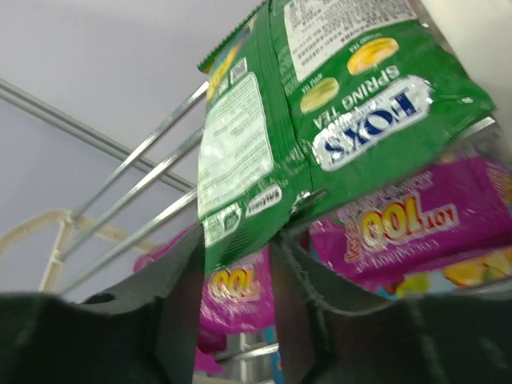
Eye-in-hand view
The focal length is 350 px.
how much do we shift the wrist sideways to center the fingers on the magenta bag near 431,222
right: 12.1 centimetres

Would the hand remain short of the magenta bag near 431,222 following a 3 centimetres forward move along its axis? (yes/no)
yes

